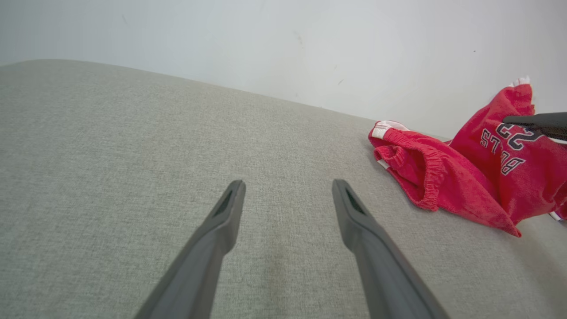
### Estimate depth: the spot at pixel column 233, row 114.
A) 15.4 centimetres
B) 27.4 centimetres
B) 27.4 centimetres

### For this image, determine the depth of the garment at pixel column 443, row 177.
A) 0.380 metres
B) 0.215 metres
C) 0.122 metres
B) 0.215 metres

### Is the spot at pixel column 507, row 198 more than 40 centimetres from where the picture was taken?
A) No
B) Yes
A) No

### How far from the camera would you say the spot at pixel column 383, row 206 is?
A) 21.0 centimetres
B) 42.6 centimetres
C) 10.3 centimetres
A) 21.0 centimetres

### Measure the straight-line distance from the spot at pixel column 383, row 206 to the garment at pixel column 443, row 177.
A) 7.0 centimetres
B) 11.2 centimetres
A) 7.0 centimetres

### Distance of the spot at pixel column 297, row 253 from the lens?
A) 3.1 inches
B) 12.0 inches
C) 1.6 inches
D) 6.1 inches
D) 6.1 inches

